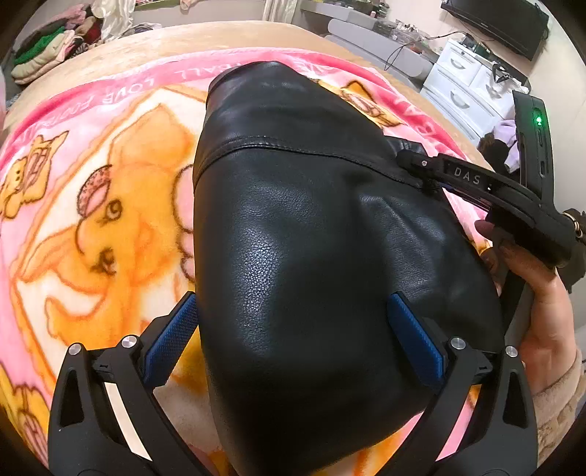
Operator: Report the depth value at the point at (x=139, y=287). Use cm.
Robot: 14.0 cm.
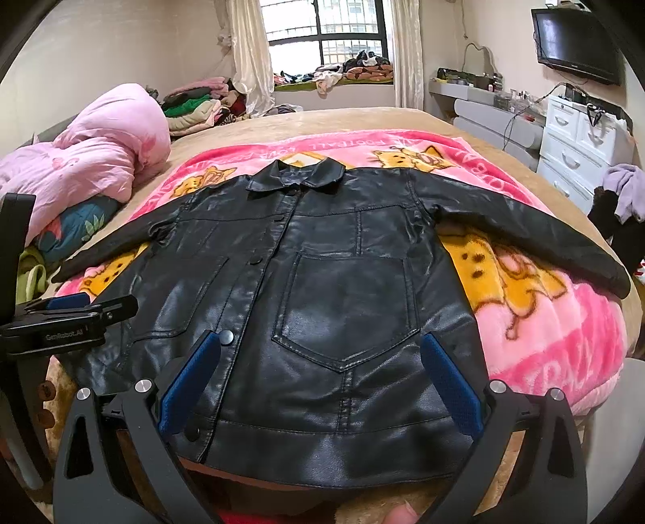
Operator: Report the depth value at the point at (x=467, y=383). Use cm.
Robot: 6.8 cm.
